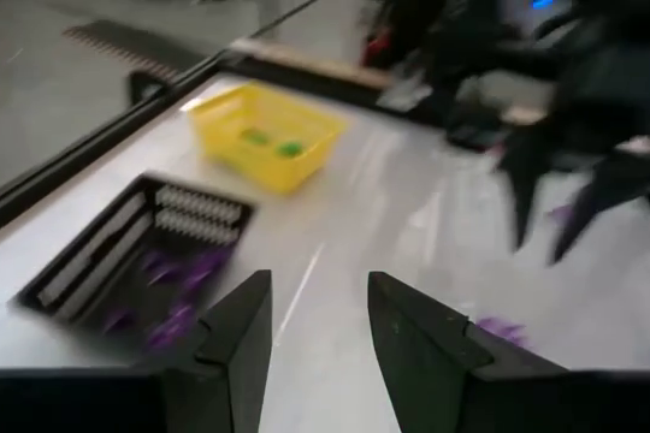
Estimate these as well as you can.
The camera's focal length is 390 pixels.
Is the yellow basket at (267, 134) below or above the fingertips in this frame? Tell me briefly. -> The yellow basket at (267, 134) appears above the fingertips in the frame.
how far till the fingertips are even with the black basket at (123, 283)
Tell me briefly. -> 184 mm ahead.
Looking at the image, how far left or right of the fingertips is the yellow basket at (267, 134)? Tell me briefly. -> It's 36 mm to the left.
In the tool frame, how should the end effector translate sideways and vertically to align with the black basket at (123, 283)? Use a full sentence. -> The gripper should go 144 mm to the left and 102 mm down.
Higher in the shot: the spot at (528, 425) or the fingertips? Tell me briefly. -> The fingertips are higher in the shot.
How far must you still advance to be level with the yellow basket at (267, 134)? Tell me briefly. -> I'd say 423 mm.
